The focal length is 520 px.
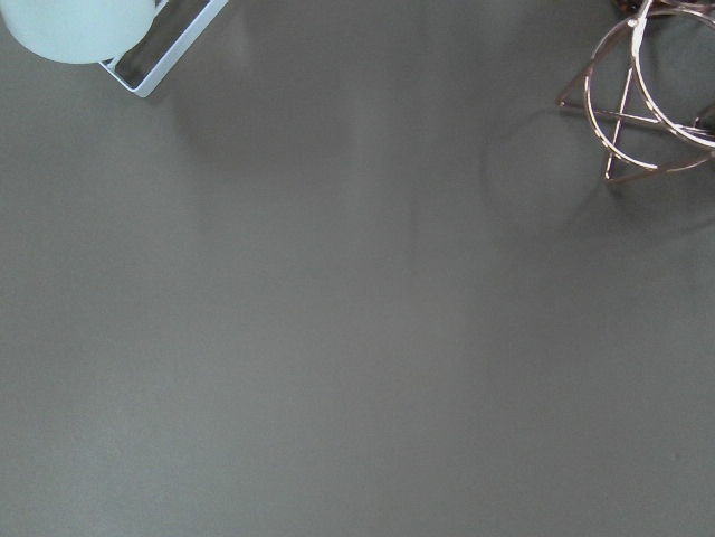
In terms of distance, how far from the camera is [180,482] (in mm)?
368

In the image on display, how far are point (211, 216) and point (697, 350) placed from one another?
337 mm

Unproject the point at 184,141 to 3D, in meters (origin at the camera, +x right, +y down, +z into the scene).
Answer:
(-0.121, -0.091, 0.362)

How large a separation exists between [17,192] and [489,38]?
34.8 cm

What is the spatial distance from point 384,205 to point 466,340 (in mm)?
107

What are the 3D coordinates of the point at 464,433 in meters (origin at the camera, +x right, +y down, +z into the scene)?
(0.072, 0.110, 0.352)

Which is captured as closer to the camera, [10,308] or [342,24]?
[342,24]

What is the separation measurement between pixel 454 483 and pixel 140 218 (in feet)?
0.933

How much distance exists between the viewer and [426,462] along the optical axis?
35.4cm

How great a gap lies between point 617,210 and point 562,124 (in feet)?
0.220

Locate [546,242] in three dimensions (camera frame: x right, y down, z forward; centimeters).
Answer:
(12.5, -2.0, 34.5)

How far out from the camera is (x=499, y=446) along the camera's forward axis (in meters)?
0.350

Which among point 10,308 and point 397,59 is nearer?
point 397,59

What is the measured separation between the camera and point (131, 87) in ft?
1.176

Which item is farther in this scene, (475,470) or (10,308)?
(10,308)

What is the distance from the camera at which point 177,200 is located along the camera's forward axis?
363 mm

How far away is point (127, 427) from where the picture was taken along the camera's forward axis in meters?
0.370

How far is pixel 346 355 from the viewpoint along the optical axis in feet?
1.170

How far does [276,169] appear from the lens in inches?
14.07

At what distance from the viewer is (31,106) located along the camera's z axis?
37.0 centimetres

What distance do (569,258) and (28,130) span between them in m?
0.388
